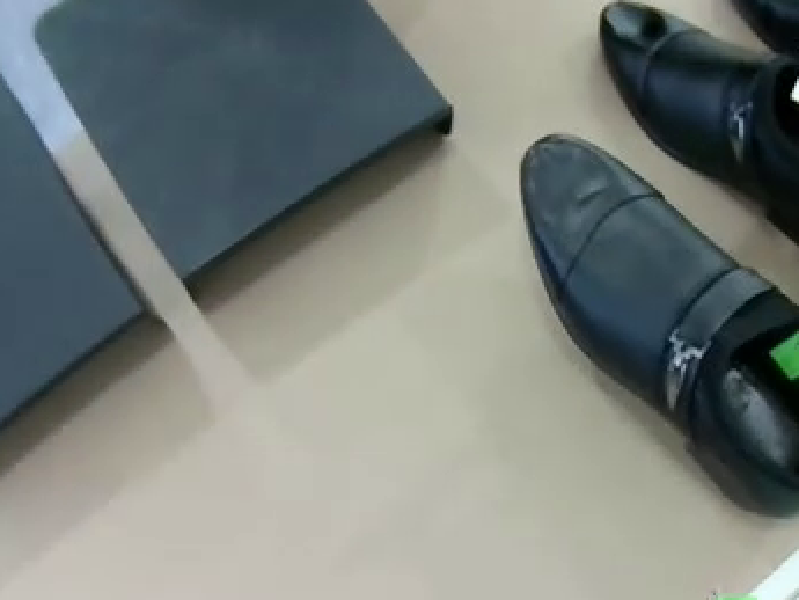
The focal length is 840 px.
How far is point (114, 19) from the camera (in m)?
0.523
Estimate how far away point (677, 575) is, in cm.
50.3
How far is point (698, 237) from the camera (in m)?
0.477
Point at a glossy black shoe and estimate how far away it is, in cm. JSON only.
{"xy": [688, 330], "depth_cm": 44.3}
